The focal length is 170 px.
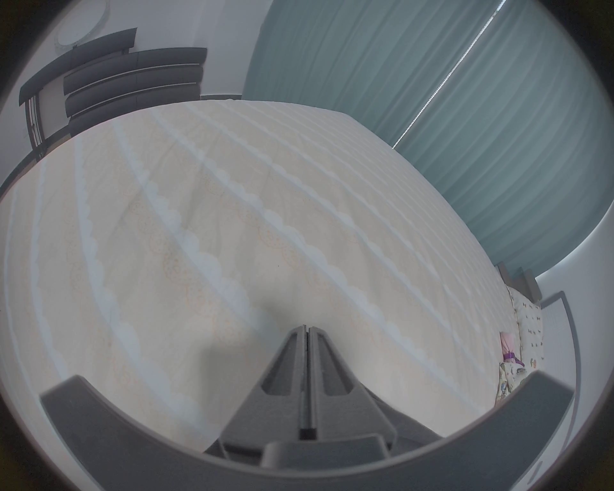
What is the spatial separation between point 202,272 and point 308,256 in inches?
3.62

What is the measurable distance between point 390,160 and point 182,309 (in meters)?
0.703

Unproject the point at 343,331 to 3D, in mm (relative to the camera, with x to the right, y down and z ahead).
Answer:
(32, 73, 130)

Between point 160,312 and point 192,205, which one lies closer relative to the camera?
point 160,312

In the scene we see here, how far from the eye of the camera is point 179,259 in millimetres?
107

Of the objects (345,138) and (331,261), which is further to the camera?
(345,138)

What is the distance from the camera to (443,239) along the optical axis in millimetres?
361

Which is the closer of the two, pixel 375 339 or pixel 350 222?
pixel 375 339

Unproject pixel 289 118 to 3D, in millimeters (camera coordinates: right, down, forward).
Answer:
(-43, -333, 368)

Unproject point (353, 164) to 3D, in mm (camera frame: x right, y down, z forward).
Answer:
(106, -182, 341)

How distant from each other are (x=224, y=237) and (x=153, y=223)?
0.066 meters

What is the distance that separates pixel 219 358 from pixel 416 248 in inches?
12.20

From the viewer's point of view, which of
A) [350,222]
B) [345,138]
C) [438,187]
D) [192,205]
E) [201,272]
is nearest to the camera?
[201,272]

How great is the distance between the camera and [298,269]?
0.145 metres

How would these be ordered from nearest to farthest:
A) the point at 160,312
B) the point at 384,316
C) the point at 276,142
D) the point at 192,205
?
the point at 160,312, the point at 192,205, the point at 384,316, the point at 276,142

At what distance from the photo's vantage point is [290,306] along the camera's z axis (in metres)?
0.125

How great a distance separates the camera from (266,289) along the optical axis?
0.407 ft

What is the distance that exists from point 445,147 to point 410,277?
3.932 ft

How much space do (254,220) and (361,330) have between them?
0.143 m

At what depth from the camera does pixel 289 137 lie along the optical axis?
0.291 m

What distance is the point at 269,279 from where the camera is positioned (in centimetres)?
12.9

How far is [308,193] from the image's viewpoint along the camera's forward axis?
0.210 metres

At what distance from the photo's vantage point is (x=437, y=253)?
0.296 meters
